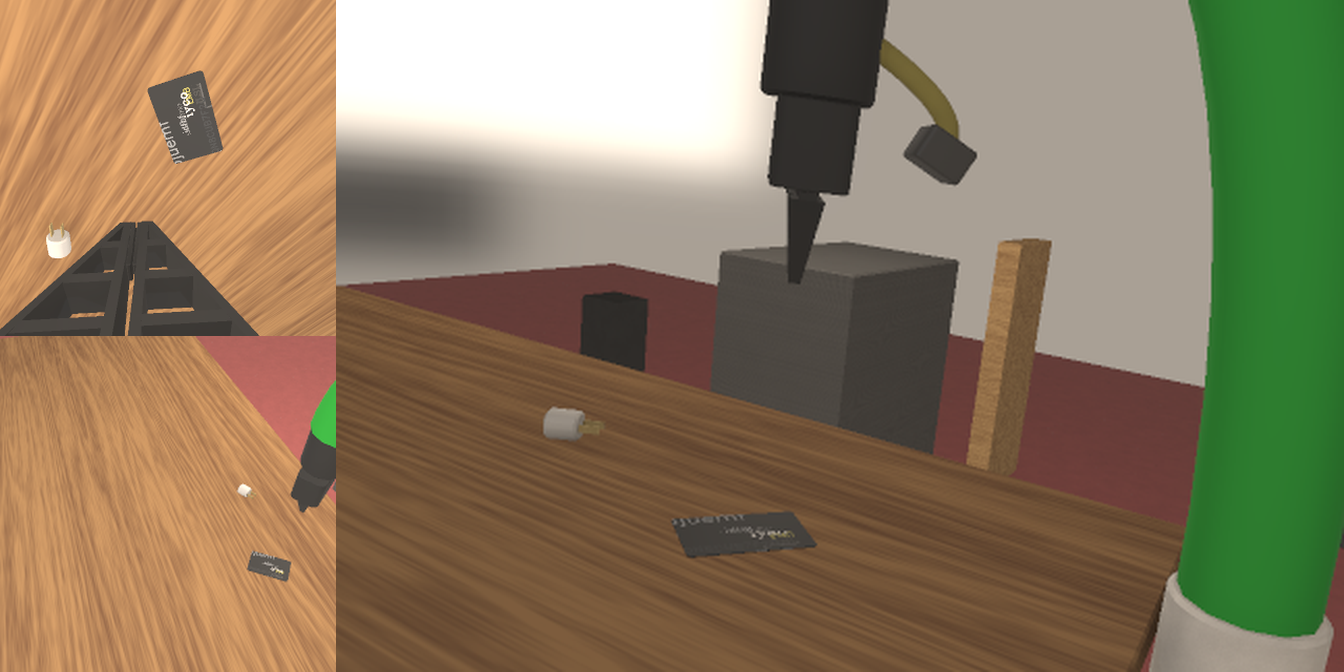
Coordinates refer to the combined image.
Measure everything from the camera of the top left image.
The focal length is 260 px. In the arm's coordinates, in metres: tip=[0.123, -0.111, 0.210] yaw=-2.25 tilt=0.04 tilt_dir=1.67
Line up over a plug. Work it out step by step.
Plug: pixel (58, 242)
Going straight down, the gripper lands at: (154, 103)
Offset right in the picture ≈ -0.119 m
Offset up in the picture ≈ -0.158 m
Picture right, in the arm's axes = (cos(yaw), sin(yaw)) = (cos(-2.25), sin(-2.25)) = (-0.628, -0.778)
Picture up, in the arm's axes = (-sin(yaw), cos(yaw)) = (0.778, -0.628)
Move = offset right * picture right + offset up * picture up = -0.119 * (-0.628, -0.778) + (-0.158) * (0.778, -0.628) = (-0.048, 0.192) m
Goal = tip + move = (0.123, -0.111) + (-0.048, 0.192) = (0.075, 0.081) m
Distance to move = sqrt((-0.048)^2 + 0.192^2) = 0.198 m
Lined up before moving (within 0.02 m)? 0.198 >= 0.02, so no
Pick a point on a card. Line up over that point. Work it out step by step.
Card: pixel (186, 117)
Going straight down, the gripper lands at: (154, 103)
Offset right in the picture ≈ 0.030 m
Offset up in the picture ≈ -0.015 m
Picture right, in the arm's axes = (cos(yaw), sin(yaw)) = (cos(-2.25), sin(-2.25)) = (-0.628, -0.778)
Picture up, in the arm's axes = (-sin(yaw), cos(yaw)) = (0.778, -0.628)
Move = offset right * picture right + offset up * picture up = 0.030 * (-0.628, -0.778) + (-0.015) * (0.778, -0.628) = (-0.031, -0.014) m
Goal = tip + move = (0.123, -0.111) + (-0.031, -0.014) = (0.092, -0.125) m
Distance to move = sqrt((-0.031)^2 + (-0.014)^2) = 0.034 m
Lined up before moving (within 0.02 m)? 0.034 >= 0.02, so no
